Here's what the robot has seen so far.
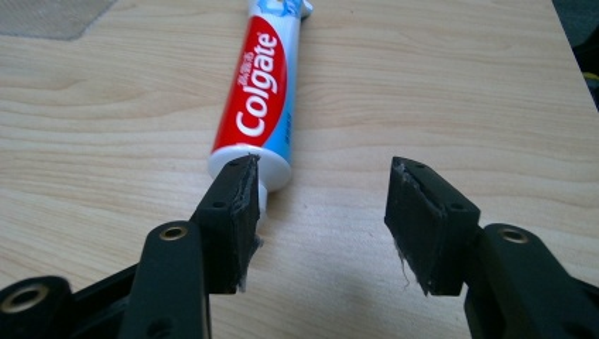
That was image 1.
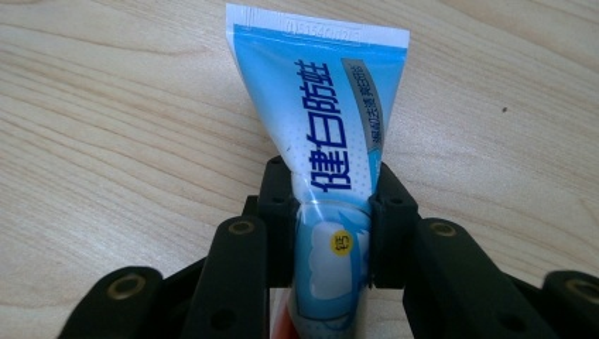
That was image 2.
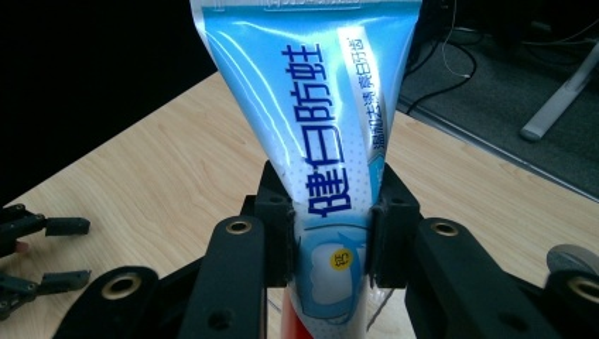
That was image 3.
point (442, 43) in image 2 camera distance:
12 cm
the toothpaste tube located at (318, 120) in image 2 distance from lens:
8 cm
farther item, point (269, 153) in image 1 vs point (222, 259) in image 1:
point (269, 153) in image 1
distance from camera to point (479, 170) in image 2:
12 cm
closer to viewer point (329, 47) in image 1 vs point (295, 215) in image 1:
point (295, 215) in image 1
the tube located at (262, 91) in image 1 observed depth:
14 cm
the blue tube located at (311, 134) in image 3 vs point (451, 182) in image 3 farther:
point (451, 182) in image 3
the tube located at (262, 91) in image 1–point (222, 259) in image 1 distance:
9 cm
